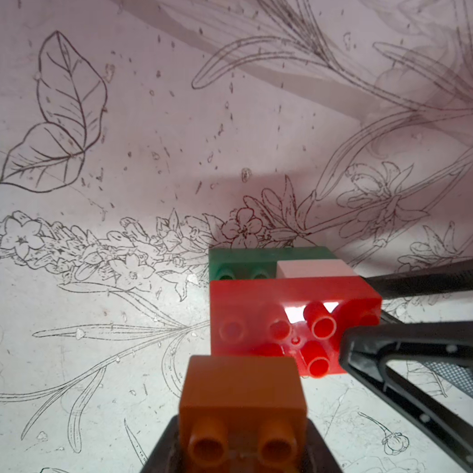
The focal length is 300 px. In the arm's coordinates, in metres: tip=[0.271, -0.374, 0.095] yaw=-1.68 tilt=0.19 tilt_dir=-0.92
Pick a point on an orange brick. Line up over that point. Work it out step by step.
Orange brick: at (241, 394)
Spot straight below the gripper: (244, 435)
Gap right in the picture ≈ -0.003 m
Gap up in the picture ≈ 0.025 m
Picture right, in the arm's axes = (cos(yaw), sin(yaw)) = (cos(-1.68), sin(-1.68)) = (-0.109, -0.994)
Picture up, in the arm's axes = (-sin(yaw), cos(yaw)) = (0.994, -0.109)
Move = gap right · picture right + gap up · picture up = -0.003 · (-0.109, -0.994) + 0.025 · (0.994, -0.109) = (0.025, 0.000) m
Target = tip + move = (0.271, -0.374) + (0.025, 0.000) = (0.296, -0.374) m
Distance to move = √(0.025² + 0.000²) = 0.025 m
Already lined up (within 0.02 m)? 0.025 ≥ 0.02, so no
